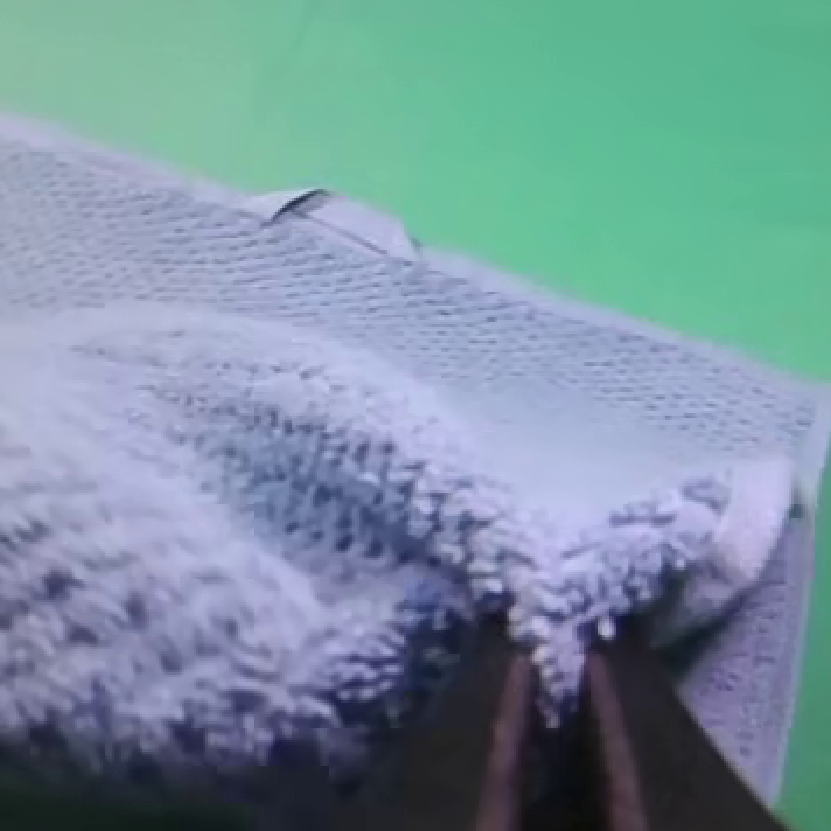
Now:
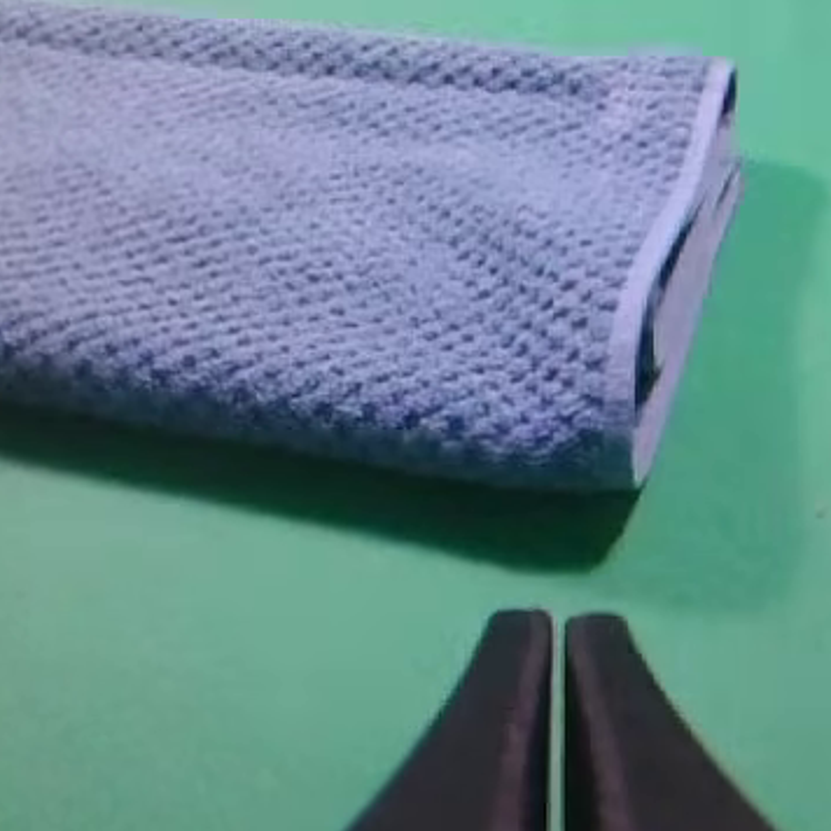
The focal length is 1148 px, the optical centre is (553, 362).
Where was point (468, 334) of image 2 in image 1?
out of view
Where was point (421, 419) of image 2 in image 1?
out of view
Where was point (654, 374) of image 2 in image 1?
out of view
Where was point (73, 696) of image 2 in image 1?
out of view
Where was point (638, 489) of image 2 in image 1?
out of view
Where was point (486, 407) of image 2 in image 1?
out of view
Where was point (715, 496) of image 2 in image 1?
out of view
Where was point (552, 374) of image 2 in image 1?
out of view
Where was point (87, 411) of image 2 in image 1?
out of view
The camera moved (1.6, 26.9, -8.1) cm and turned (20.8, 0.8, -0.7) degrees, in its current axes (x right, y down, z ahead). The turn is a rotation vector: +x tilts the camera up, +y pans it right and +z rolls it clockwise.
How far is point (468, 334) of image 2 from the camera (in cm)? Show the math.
In image 1: out of view, so can't triangulate
Depth by eye: about 31.1 cm
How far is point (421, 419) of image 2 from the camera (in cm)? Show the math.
In image 1: out of view, so can't triangulate
Depth by eye: about 28.6 cm
